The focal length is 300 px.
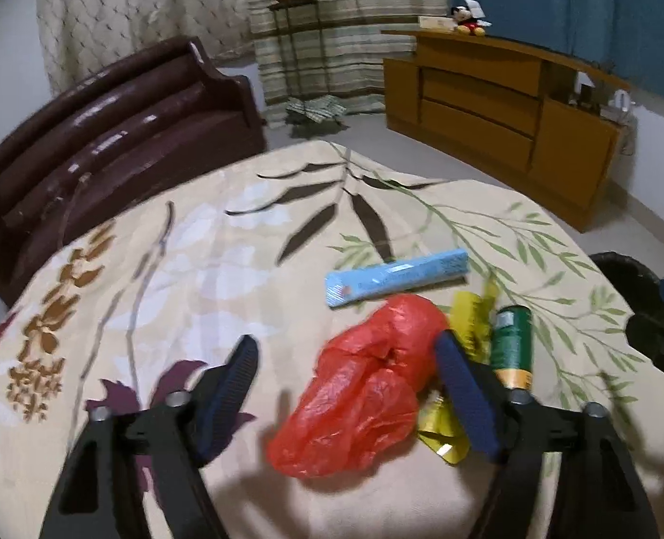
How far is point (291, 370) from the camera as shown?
0.489 feet

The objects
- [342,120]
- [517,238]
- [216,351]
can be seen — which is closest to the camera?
[216,351]

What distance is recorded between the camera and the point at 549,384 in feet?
0.380

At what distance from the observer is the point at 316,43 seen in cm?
150.7

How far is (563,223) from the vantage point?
3.223 ft

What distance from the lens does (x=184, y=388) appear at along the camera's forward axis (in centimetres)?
14.4

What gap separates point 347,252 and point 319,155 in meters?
0.197

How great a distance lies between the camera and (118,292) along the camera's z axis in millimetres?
210

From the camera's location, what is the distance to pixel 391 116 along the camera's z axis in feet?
5.436

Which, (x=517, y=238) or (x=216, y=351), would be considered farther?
(x=517, y=238)

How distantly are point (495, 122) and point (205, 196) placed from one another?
1.285m

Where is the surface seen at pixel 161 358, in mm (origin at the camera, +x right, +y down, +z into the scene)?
(-110, 57, 160)

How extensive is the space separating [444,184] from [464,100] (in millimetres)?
1249

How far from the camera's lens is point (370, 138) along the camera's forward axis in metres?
1.693

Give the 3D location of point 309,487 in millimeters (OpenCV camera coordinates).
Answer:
(-12, 98, 106)

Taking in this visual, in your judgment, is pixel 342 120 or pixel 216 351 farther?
pixel 342 120

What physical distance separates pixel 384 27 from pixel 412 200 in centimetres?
199.6

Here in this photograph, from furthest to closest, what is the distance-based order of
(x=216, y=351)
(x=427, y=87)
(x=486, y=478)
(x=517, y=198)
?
(x=427, y=87) → (x=517, y=198) → (x=216, y=351) → (x=486, y=478)

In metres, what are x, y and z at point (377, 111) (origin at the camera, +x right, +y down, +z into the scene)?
(0.333, -1.199, 1.977)

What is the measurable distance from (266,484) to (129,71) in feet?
7.315

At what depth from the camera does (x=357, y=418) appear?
0.311 feet

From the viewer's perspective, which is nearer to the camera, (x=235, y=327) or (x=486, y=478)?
(x=486, y=478)
